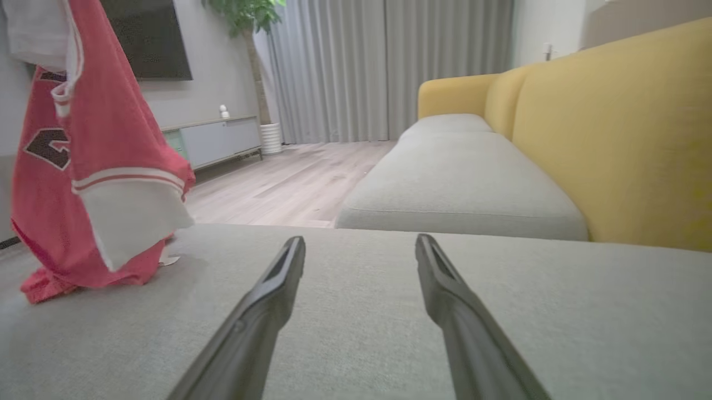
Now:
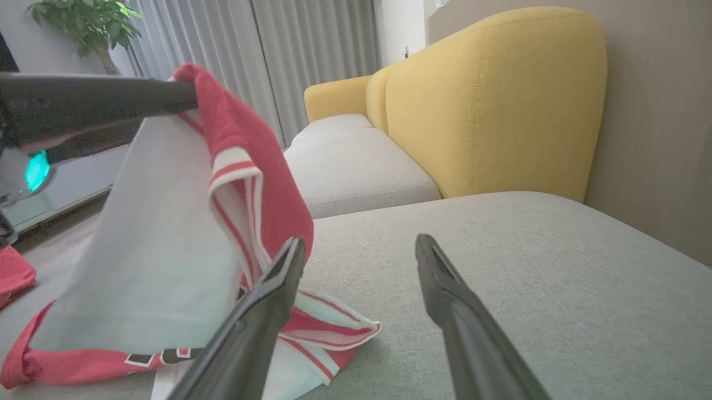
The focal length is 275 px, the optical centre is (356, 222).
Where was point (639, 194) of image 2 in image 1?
out of view
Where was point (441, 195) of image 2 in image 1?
[590, 234]
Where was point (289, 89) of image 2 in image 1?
[404, 82]
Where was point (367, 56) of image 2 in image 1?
[496, 55]
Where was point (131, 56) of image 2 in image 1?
[270, 41]
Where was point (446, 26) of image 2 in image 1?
[612, 27]
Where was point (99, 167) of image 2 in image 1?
[230, 136]
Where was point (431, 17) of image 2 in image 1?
[594, 13]
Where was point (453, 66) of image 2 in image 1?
[651, 75]
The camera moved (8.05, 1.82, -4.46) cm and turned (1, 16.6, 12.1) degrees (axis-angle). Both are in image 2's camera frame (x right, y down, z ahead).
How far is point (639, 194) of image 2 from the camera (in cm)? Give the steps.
In image 1: out of view, so can't triangulate
Depth ≈ 52.3 cm
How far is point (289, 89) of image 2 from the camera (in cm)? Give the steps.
In image 1: (404, 82)
Lens distortion: small
Corrected for the turn = (404, 82) rotated by (-1, -16.6, -12.1) degrees = (294, 89)
Shift in x = 294 - 289 = 5 px, too small to triangulate
Depth ≈ 354.0 cm
